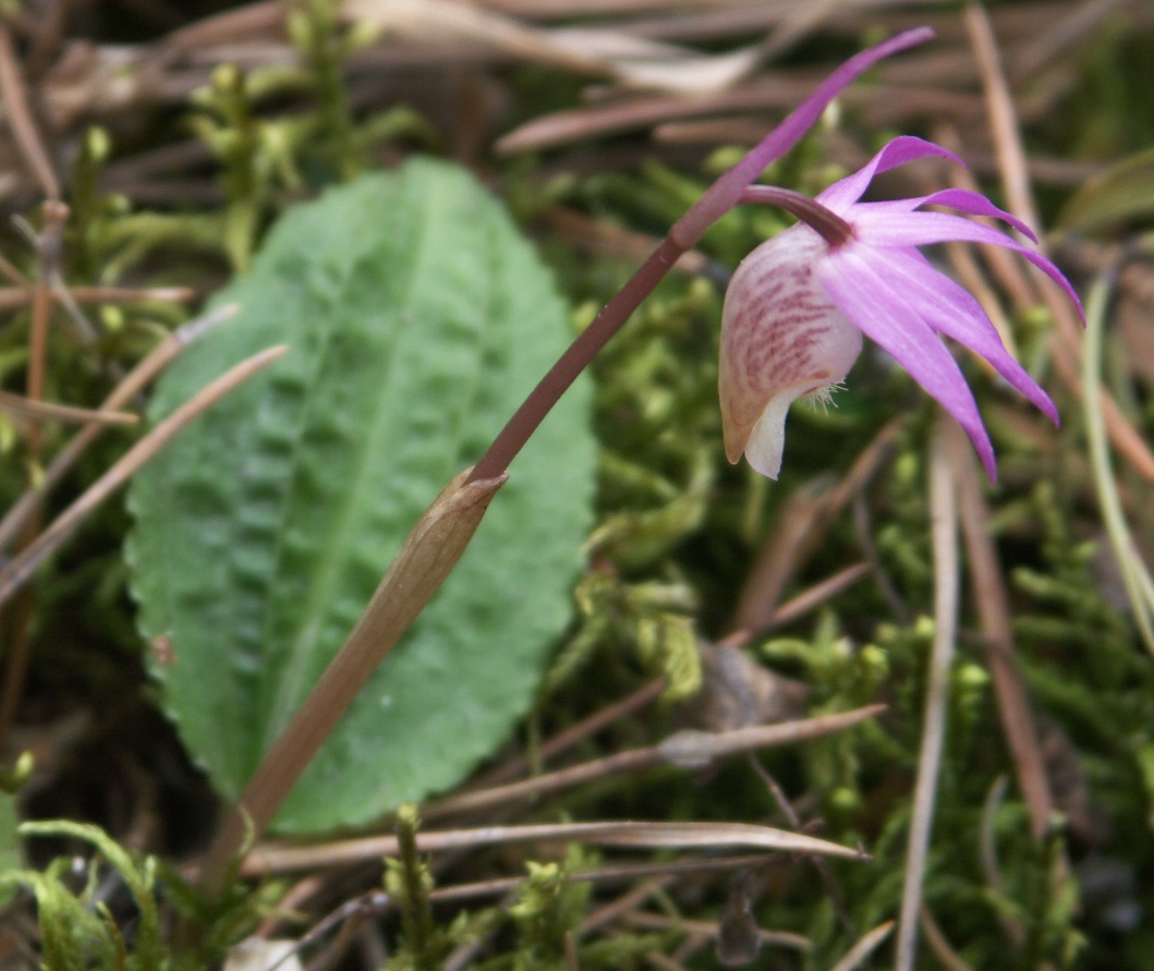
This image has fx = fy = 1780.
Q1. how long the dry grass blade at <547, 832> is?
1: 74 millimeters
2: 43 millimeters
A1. 2

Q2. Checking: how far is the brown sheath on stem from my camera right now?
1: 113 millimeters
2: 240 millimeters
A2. 1

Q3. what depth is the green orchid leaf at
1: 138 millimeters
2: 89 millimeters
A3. 1

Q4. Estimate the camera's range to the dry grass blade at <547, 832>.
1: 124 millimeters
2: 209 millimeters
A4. 1

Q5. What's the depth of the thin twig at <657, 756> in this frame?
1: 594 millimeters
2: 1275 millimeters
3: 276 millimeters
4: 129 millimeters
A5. 4

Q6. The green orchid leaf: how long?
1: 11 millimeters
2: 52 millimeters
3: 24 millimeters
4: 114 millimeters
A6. 2

